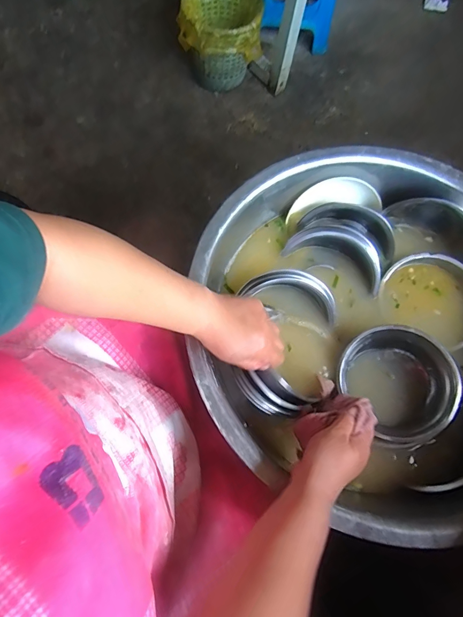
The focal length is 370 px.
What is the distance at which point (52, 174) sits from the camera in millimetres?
1293

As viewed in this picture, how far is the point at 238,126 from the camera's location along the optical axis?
1453 millimetres

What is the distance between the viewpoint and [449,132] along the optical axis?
145.2cm

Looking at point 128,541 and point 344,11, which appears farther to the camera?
point 344,11

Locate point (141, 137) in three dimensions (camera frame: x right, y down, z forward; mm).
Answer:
(-352, -665, 1403)

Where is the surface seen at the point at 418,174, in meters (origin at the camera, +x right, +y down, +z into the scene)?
(0.311, -0.225, 0.637)

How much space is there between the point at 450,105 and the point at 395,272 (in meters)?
1.169

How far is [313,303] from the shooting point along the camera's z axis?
0.631m

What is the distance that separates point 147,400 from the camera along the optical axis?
1.648ft

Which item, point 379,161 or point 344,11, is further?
point 344,11

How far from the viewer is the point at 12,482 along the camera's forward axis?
211 mm

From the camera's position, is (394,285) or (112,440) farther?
(394,285)

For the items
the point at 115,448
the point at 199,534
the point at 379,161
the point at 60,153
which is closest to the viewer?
the point at 115,448

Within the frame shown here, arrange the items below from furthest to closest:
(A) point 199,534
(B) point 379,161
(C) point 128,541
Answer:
(B) point 379,161 → (A) point 199,534 → (C) point 128,541

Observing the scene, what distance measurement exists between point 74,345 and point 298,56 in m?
1.640

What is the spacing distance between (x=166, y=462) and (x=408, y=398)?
357 mm

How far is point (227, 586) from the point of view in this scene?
1.117 feet

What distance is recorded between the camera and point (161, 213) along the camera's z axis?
4.734 ft

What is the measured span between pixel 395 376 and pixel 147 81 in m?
1.534

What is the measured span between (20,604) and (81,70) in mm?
1706

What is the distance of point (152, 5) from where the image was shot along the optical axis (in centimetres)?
160.1

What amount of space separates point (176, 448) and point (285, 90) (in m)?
1.499

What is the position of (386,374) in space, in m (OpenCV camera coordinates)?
(0.234, 0.100, 0.588)
